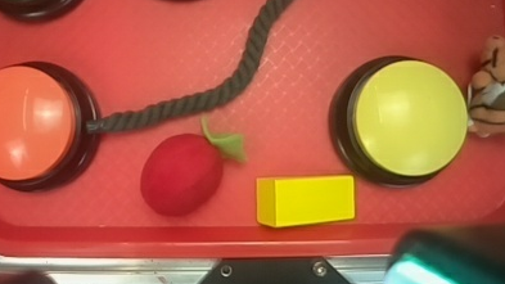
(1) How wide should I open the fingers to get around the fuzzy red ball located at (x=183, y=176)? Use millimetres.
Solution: 55 mm.
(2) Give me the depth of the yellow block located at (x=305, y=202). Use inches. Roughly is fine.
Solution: 11 in.
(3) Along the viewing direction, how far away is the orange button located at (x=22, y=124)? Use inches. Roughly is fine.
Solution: 10 in.
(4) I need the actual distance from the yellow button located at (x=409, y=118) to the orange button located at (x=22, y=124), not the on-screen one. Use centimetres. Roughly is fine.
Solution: 24 cm.
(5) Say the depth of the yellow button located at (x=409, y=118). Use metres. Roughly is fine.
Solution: 0.26 m.
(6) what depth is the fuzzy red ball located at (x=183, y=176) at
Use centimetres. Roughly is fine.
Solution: 25 cm.
